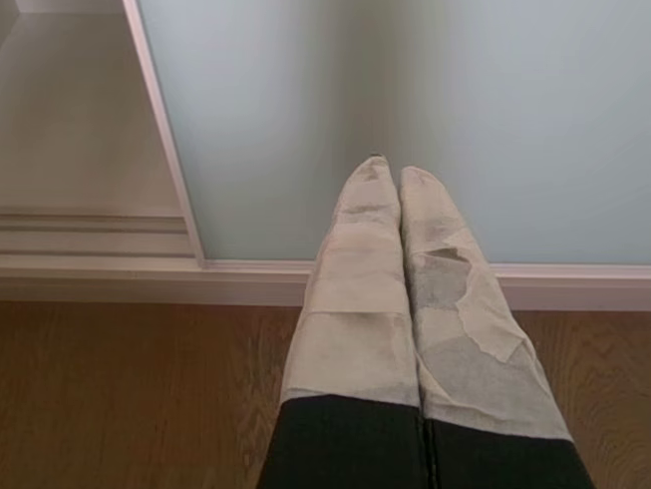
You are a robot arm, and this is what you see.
what is distance of the surface at (96, 80) to the camera
A rough figure will do. Say it as you would aloud. one thousand one hundred thirty-six millimetres
Is the distance from the camera to the surface at (594, 248) greater than the distance to the surface at (116, 57)? no
What's the distance between the surface at (116, 57) and the surface at (96, 80)? A rough figure will do. Say it as you would aloud. sixty-nine millimetres
Along the viewing direction, how far away is the surface at (214, 259)? A rough figure will do. Say it as you would aloud. nine hundred eleven millimetres
Distance from the surface at (214, 259) to the surface at (9, 34)? A rough figure will do. Say it as you would aloud. six hundred seventy-four millimetres
What is the depth value of the surface at (110, 147)? A rough figure will do. Say it as you would aloud. one thousand forty-one millimetres
Which is closer to where the photo was taken from, the surface at (48, 432) or the surface at (9, 34)? the surface at (48, 432)
